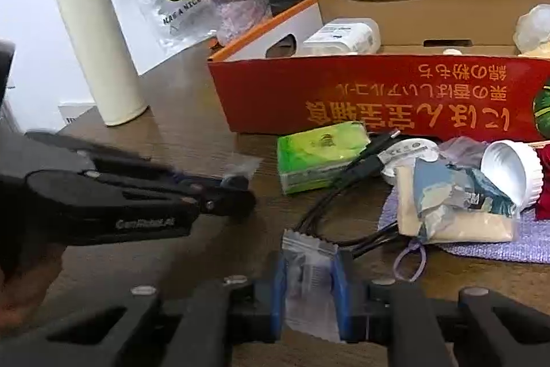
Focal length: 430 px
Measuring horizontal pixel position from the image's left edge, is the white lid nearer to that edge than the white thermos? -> no
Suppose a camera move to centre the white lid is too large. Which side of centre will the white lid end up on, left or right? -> left
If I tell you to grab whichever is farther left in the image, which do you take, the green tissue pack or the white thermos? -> the white thermos
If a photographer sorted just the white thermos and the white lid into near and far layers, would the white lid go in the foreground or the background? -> the foreground
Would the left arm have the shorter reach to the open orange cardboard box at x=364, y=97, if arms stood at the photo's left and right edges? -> no
